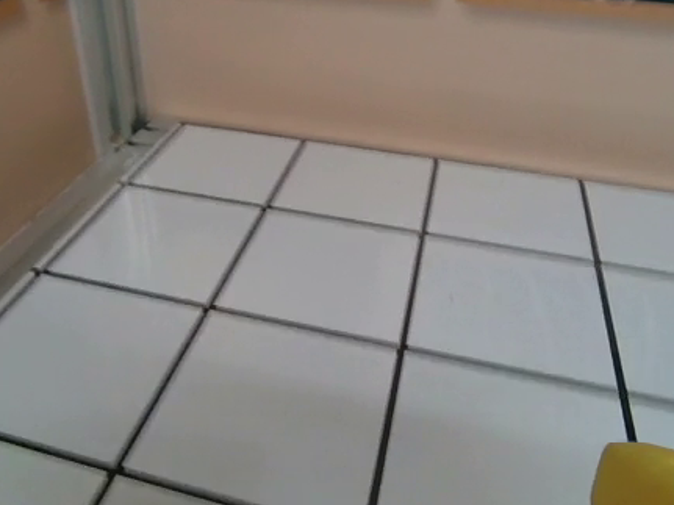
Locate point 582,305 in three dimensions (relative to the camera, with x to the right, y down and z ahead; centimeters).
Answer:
(12.8, 2.8, 33.7)

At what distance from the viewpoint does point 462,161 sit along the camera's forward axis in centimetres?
46.0

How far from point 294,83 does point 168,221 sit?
17.4 centimetres

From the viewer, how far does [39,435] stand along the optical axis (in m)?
0.247

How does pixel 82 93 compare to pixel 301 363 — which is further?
pixel 82 93

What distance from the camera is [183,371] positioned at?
281 millimetres

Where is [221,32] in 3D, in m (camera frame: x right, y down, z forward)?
(-0.091, -0.173, 0.477)

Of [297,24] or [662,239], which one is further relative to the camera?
[297,24]

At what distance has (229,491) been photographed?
0.770 feet

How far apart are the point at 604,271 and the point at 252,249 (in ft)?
0.657

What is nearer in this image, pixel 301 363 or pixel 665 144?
pixel 301 363

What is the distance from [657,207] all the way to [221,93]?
33.2cm

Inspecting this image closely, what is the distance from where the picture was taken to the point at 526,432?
0.268 meters

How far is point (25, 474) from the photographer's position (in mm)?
232

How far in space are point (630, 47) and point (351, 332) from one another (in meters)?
0.282

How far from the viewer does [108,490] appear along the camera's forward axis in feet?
0.756

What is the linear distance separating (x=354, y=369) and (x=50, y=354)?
144 millimetres

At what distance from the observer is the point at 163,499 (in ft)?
0.753

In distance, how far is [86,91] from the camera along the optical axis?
1.544 feet

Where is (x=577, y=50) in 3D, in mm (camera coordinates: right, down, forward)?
(163, -137, 433)

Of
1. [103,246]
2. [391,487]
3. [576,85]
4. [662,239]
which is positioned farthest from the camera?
[576,85]

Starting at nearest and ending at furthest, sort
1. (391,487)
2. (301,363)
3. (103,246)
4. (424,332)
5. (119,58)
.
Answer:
(391,487) → (301,363) → (424,332) → (103,246) → (119,58)

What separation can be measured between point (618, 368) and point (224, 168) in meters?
0.274
